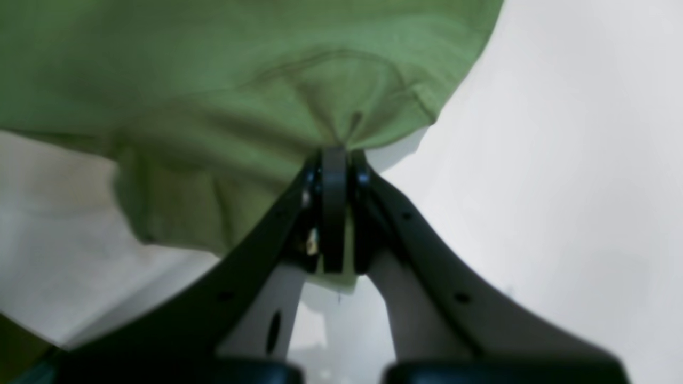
Question: Work out whether the spot at (184, 297) or the spot at (617, 35) is the more distant one.
Answer: The spot at (617, 35).

Question: Work out whether the spot at (516, 203) or the spot at (68, 275) is the more distant one.
Answer: The spot at (68, 275).

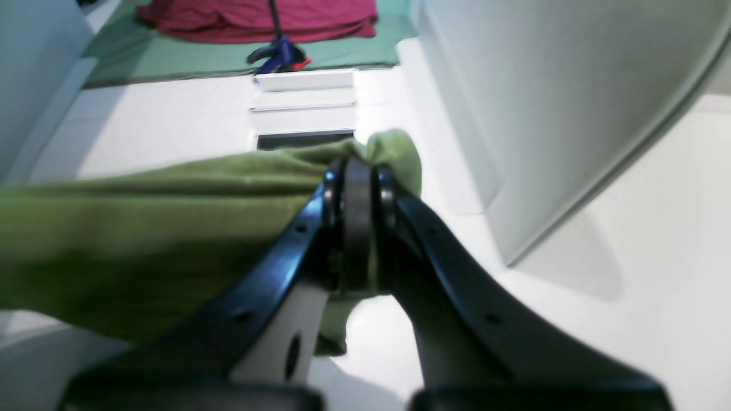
Question: Work out whether the spot at (521, 246) or the spot at (456, 216) is the more distant one.
Answer: The spot at (456, 216).

Question: Work out whether the spot at (624, 350) or the spot at (81, 169) is the more distant one.
Answer: The spot at (81, 169).

